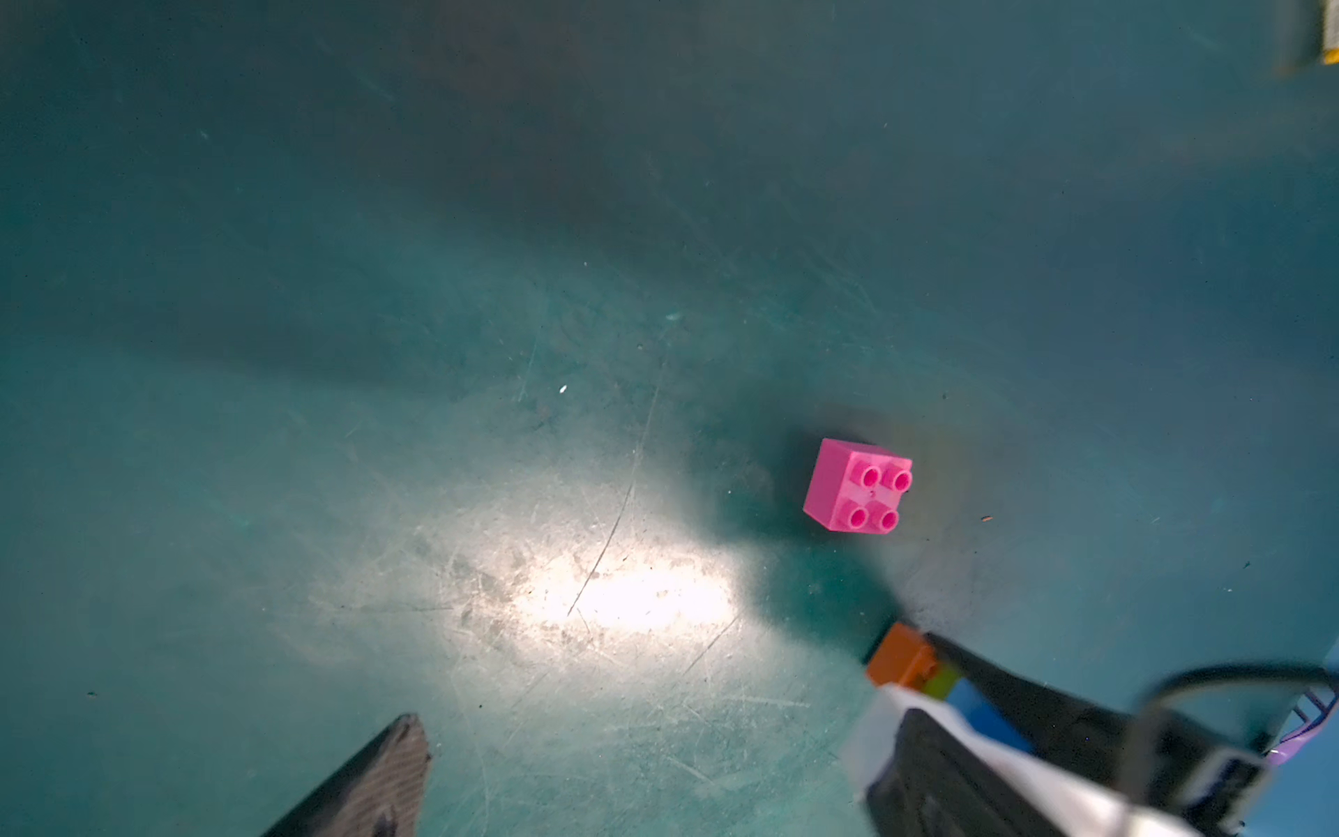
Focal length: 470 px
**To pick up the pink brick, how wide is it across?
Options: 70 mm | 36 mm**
36 mm

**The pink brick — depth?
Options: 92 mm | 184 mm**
184 mm

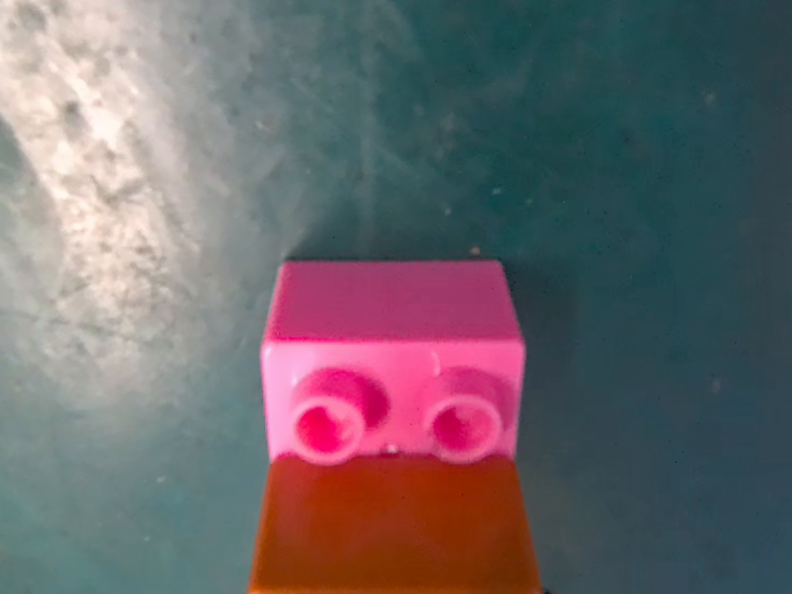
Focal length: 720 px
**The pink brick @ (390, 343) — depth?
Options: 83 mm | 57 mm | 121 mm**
83 mm

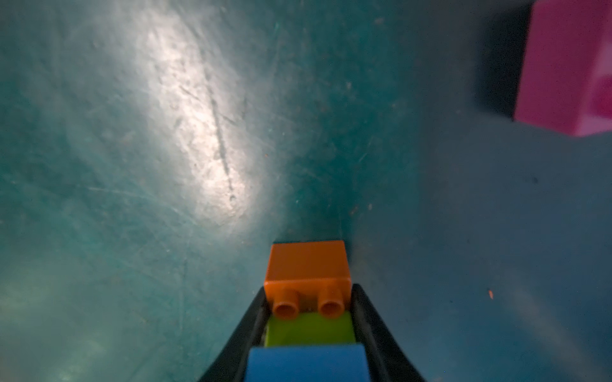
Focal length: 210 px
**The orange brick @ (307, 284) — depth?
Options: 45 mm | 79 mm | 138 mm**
79 mm

